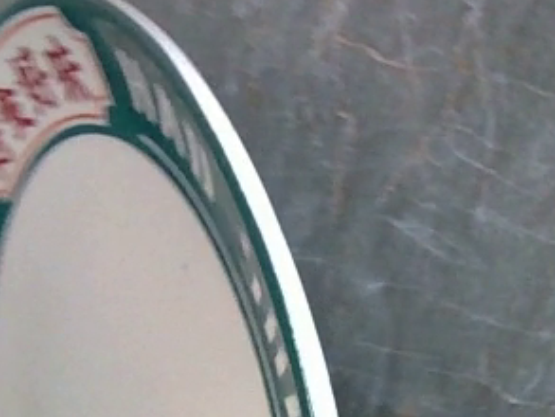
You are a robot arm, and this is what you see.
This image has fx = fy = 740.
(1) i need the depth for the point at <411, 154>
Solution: 13.0 cm.
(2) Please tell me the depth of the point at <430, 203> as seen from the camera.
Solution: 12.8 cm.
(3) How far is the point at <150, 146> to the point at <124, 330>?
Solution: 4.1 cm.
